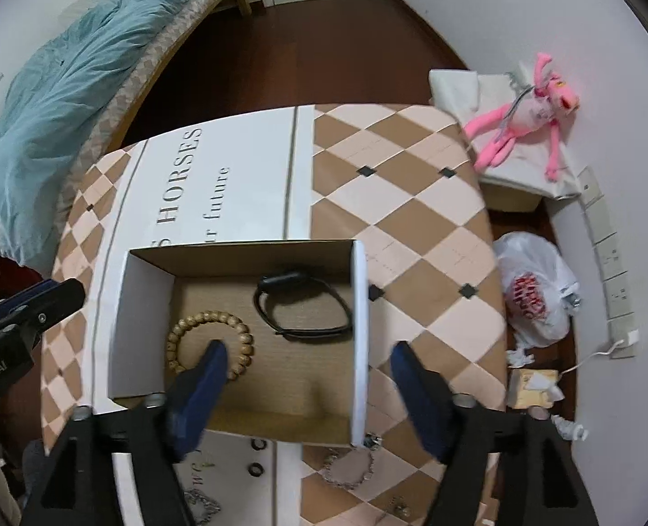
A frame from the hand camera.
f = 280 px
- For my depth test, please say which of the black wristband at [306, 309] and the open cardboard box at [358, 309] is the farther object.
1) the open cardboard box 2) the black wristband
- 2) the black wristband
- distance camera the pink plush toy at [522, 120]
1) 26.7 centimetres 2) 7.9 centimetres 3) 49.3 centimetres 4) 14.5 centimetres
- 3) 49.3 centimetres
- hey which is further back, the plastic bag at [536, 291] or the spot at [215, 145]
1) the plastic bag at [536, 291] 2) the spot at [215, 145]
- 1) the plastic bag at [536, 291]
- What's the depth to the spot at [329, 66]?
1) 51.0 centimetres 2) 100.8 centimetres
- 2) 100.8 centimetres
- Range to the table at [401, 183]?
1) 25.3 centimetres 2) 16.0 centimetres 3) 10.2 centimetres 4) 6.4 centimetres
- 1) 25.3 centimetres
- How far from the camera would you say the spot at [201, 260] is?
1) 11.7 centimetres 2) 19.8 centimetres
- 2) 19.8 centimetres
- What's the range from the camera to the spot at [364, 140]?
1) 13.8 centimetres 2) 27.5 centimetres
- 2) 27.5 centimetres
